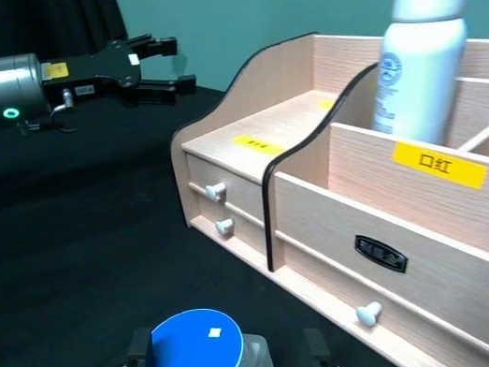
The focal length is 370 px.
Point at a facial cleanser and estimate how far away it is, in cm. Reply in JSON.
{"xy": [418, 69], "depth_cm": 20.6}
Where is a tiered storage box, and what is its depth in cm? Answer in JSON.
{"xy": [352, 186], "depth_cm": 26.2}
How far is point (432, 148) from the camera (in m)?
0.206
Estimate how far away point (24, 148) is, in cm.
62.0
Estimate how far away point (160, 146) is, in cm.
54.0
